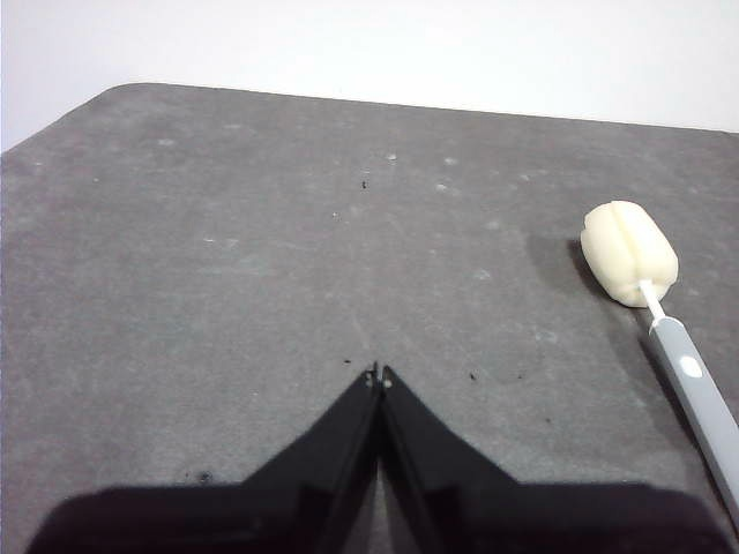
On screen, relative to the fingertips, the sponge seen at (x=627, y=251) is higher.
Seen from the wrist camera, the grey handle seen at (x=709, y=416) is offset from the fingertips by 16.9 cm right.
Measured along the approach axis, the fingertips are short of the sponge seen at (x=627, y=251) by 23.3 cm.
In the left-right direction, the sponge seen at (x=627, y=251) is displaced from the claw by 17.2 cm right.
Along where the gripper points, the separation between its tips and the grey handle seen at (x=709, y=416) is 11.3 cm.
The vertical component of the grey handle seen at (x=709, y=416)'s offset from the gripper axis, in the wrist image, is 8.9 cm down.
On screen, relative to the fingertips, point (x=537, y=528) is lower.
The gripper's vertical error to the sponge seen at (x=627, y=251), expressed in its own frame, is 3.8 cm down.
